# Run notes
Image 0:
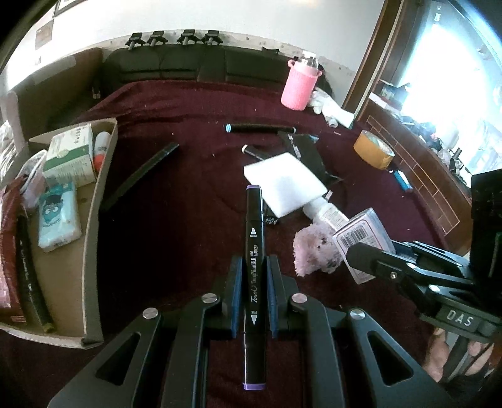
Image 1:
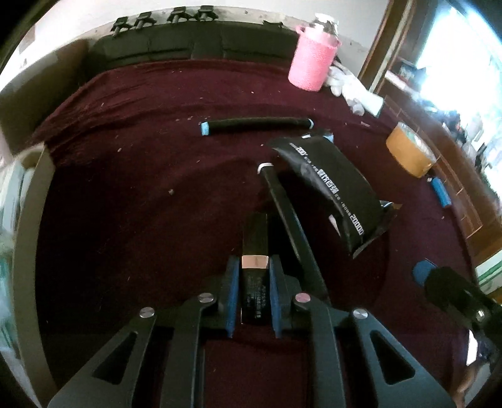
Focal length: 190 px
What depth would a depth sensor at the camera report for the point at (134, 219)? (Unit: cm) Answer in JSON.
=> {"estimate_cm": 13.1}
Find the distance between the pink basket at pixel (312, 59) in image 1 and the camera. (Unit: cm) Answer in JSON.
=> {"estimate_cm": 28.4}
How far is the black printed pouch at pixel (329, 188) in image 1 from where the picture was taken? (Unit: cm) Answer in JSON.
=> {"estimate_cm": 14.2}
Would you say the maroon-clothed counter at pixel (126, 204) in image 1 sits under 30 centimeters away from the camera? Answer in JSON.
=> {"estimate": true}
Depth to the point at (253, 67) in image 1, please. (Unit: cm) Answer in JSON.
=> {"estimate_cm": 36.3}
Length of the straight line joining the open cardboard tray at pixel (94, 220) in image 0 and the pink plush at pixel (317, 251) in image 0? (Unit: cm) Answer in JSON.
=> {"estimate_cm": 21.9}
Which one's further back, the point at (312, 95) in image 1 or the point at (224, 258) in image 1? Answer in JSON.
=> {"estimate": "point at (312, 95) in image 1"}
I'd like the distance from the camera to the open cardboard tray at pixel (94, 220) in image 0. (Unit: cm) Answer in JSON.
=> {"estimate_cm": 14.0}
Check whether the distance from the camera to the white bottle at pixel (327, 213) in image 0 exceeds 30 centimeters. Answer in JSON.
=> {"estimate": false}
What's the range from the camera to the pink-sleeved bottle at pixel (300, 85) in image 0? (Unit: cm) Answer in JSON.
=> {"estimate_cm": 43.6}
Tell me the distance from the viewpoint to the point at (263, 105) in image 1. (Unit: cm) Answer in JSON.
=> {"estimate_cm": 25.8}
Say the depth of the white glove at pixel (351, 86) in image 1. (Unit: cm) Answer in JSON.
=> {"estimate_cm": 33.9}
